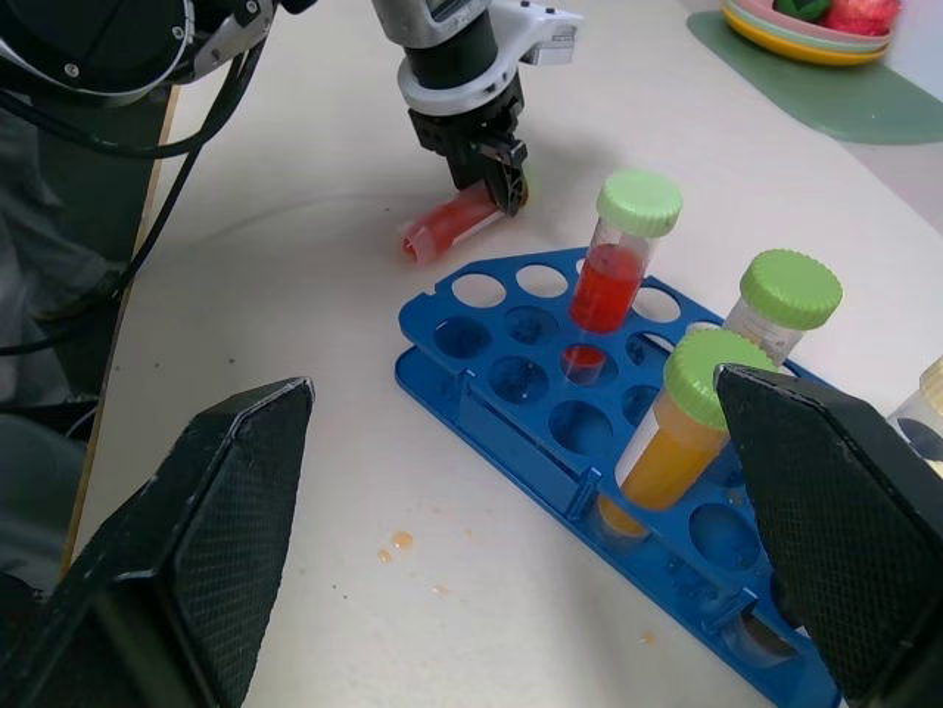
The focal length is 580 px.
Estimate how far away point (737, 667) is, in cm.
22.6
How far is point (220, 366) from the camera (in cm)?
30.2
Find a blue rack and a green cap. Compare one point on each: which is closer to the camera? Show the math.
Blue rack: pixel (486, 368), depth ≈ 26.2 cm
Green cap: pixel (787, 286), depth ≈ 21.0 cm
Depths: 21.0 < 26.2
Closer: green cap
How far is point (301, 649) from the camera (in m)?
0.22
